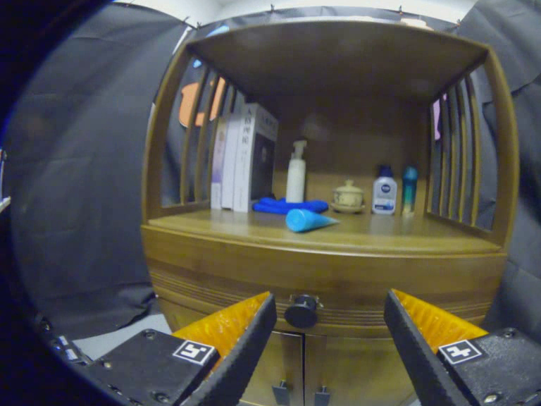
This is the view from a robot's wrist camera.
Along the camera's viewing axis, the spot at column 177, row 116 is 977 mm out.
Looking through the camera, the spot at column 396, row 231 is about 301 mm away.
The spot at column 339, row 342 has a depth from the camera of 224 mm.
